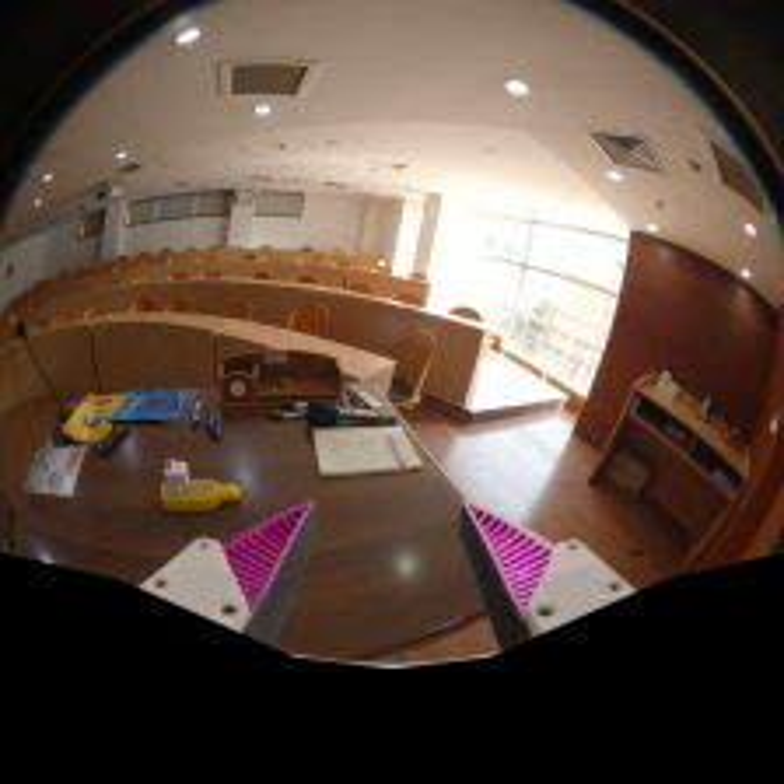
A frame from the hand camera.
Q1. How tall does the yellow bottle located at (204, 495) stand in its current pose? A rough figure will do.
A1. ~36 mm

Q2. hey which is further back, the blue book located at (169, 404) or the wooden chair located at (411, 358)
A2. The wooden chair

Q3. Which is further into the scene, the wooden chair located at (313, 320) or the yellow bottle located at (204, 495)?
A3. The wooden chair

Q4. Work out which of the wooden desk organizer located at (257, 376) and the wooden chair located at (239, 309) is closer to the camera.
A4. The wooden desk organizer

